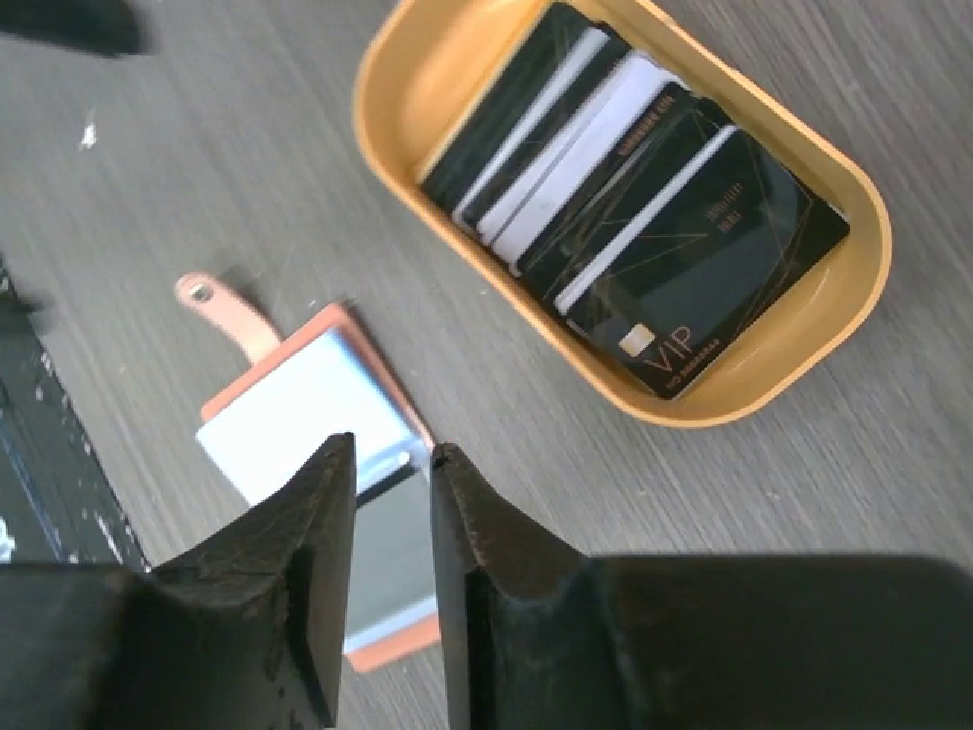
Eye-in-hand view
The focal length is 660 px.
In this photo, the way the tray located at (446, 38) must go, left or right, to reach the black VIP card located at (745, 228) is right.
the on-screen vertical direction for getting the black VIP card to the tray located at (446, 38) is up
